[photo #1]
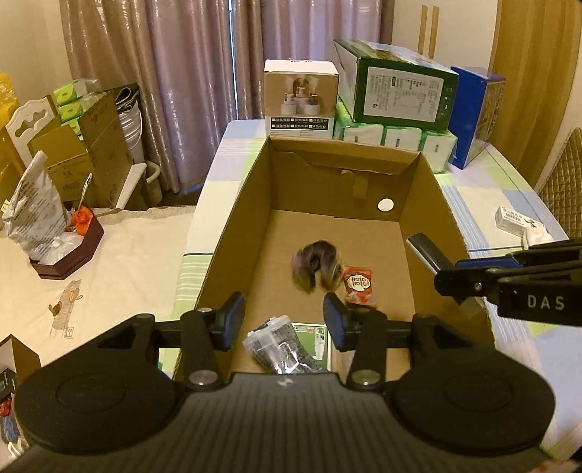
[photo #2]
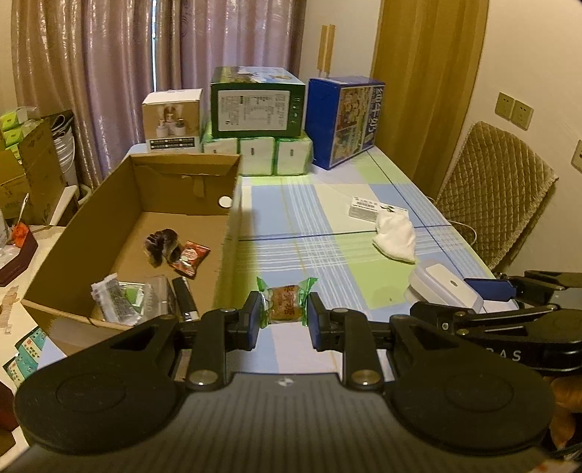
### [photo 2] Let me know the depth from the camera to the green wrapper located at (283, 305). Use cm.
13.6 cm

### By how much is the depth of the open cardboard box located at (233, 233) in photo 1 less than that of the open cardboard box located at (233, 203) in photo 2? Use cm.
9.5 cm

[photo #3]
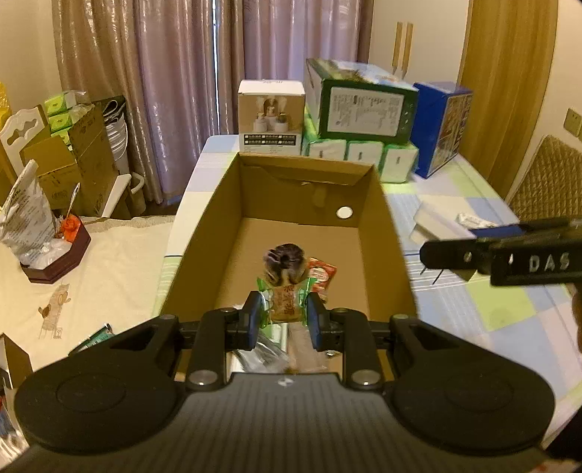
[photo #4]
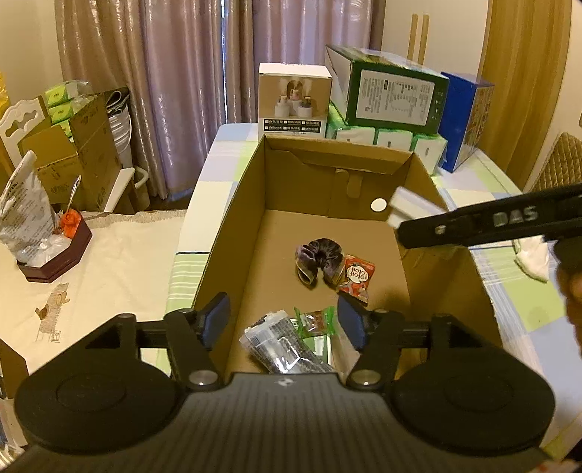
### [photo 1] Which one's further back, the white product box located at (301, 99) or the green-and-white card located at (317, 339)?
the white product box

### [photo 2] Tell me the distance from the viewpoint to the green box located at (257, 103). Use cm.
53.9 cm

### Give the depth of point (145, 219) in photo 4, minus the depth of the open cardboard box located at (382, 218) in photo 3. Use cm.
46.8 cm

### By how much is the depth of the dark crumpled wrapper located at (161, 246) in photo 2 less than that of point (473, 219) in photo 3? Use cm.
7.3 cm

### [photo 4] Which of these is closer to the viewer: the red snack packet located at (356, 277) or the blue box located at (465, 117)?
the red snack packet

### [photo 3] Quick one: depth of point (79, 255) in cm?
72.3 cm

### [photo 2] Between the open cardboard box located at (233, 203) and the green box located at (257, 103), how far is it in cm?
31.1 cm

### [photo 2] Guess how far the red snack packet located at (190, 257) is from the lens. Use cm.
41.1 cm

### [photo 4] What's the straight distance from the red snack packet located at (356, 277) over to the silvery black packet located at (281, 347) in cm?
14.6 cm

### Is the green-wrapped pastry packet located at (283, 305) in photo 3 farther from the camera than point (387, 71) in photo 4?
no

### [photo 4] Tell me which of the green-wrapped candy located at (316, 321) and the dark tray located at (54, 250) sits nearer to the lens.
the green-wrapped candy

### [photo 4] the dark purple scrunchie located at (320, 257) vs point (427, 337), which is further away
the dark purple scrunchie located at (320, 257)

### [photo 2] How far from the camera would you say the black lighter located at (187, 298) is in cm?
34.9 cm

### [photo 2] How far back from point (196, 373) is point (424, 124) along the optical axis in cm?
86.3 cm

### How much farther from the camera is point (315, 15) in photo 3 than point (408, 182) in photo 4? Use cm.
74.8 cm

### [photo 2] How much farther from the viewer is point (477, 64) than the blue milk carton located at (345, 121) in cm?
11.2 cm

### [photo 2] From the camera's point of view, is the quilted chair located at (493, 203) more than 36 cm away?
yes

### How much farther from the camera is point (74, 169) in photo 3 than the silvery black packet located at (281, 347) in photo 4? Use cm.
54.9 cm

